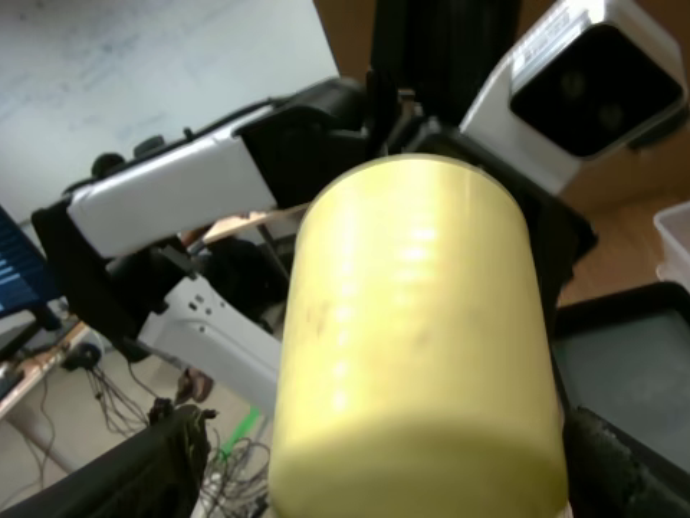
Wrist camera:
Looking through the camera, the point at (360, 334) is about 9 cm away.
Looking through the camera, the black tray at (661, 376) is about 51 cm away.
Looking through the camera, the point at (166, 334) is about 41 cm away.
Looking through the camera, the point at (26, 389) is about 161 cm away.
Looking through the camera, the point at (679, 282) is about 58 cm away.
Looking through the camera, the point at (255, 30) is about 304 cm away.
